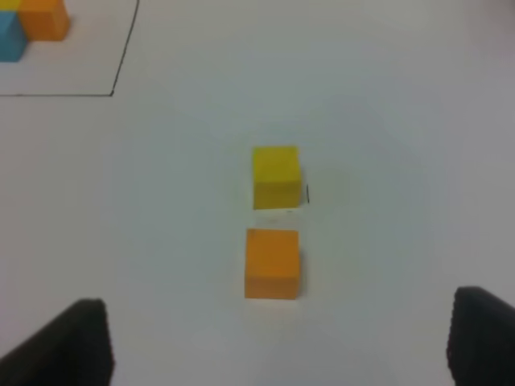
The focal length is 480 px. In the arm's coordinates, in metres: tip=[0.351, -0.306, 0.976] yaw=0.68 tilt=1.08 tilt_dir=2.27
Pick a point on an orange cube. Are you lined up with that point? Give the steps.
Orange cube: at (272, 262)
Where the gripper would land, going straight down: below the picture
Gap right in the picture ≈ 0.002 m
Gap up in the picture ≈ 0.135 m
Picture right, in the arm's axes = (cos(yaw), sin(yaw)) = (cos(0.68), sin(0.68)) = (0.778, 0.629)
Picture up, in the arm's axes = (-sin(yaw), cos(yaw)) = (-0.629, 0.778)
Move = gap right × picture right + gap up × picture up = 0.002 × (0.778, 0.629) + 0.135 × (-0.629, 0.778) = (-0.083, 0.106) m
New position = tip + move = (0.351, -0.306) + (-0.083, 0.106) = (0.268, -0.200) m
Distance to move = √((-0.083)² + 0.106²) = 0.135 m
Lined up (within 0.02 m)? 0.135 ≥ 0.02, so no
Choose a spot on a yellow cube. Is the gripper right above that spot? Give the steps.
Yellow cube: at (275, 176)
Where the gripper would land, going straight down: below the picture
Gap right in the picture ≈ 0.007 m
Gap up in the picture ≈ 0.215 m
Picture right, in the arm's axes = (cos(yaw), sin(yaw)) = (cos(0.68), sin(0.68)) = (0.778, 0.629)
Picture up, in the arm's axes = (-sin(yaw), cos(yaw)) = (-0.629, 0.778)
Move = gap right × picture right + gap up × picture up = 0.007 × (0.778, 0.629) + 0.215 × (-0.629, 0.778) = (-0.130, 0.172) m
New position = tip + move = (0.351, -0.306) + (-0.130, 0.172) = (0.221, -0.134) m
Distance to move = √((-0.130)² + 0.172²) = 0.216 m
Lined up (within 0.02 m)? 0.216 ≥ 0.02, so no
